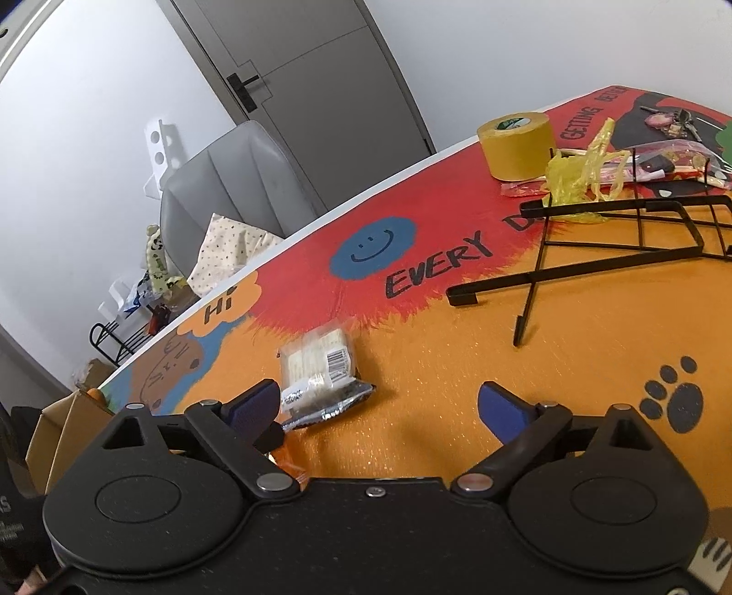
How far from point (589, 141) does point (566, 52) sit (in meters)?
0.440

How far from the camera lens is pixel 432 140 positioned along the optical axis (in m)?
1.769

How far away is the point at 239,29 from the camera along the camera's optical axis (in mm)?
1180

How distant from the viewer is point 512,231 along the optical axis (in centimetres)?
26.4

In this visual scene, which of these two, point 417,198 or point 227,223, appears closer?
point 417,198

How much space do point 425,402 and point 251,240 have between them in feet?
2.696

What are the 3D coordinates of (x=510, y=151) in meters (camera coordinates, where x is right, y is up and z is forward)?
(0.130, 0.145, 0.288)

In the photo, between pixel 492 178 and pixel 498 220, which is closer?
pixel 498 220

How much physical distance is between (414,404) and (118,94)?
6.633 ft

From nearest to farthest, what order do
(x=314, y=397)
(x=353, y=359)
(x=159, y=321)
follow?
(x=314, y=397)
(x=353, y=359)
(x=159, y=321)

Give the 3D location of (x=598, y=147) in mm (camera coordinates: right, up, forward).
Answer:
(173, 121, 204)

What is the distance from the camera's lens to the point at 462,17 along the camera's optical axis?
740mm

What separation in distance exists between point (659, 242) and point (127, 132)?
2.060 meters

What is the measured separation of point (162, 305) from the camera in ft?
6.008

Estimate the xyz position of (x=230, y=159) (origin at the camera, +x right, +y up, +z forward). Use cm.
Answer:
(-41.0, 40.5, 84.4)

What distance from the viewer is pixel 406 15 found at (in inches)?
40.04

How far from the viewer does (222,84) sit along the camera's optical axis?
1332 millimetres

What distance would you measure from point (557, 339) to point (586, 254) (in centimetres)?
7.7

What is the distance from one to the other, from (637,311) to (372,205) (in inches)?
12.57

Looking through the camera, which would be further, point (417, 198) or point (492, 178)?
point (417, 198)

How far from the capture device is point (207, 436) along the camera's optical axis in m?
0.072

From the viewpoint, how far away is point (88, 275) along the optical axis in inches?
63.38

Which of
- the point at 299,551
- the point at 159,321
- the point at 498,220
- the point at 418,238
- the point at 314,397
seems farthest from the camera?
the point at 159,321
